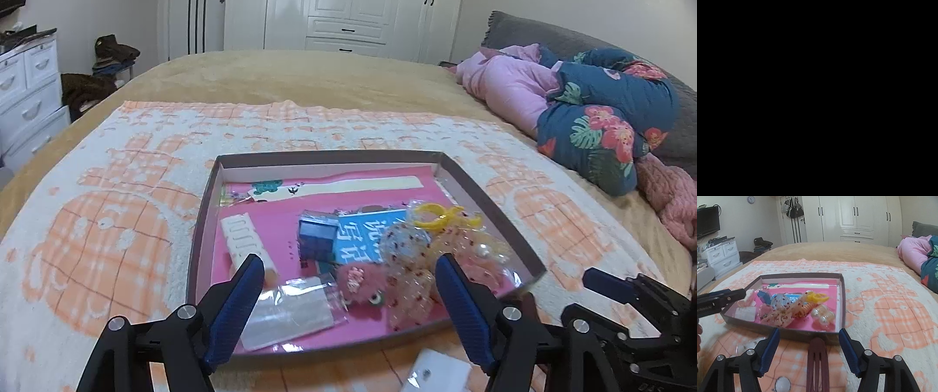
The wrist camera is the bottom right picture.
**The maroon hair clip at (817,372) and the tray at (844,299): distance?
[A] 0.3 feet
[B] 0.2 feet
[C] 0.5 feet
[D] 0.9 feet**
C

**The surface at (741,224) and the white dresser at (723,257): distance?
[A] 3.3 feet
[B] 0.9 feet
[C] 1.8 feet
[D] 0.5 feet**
A

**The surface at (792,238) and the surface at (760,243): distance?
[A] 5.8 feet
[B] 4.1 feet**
B

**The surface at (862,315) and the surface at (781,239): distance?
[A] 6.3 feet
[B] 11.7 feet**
B

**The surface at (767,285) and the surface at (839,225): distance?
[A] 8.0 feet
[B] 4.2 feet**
A

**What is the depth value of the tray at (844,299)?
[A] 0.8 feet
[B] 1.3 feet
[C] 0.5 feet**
A

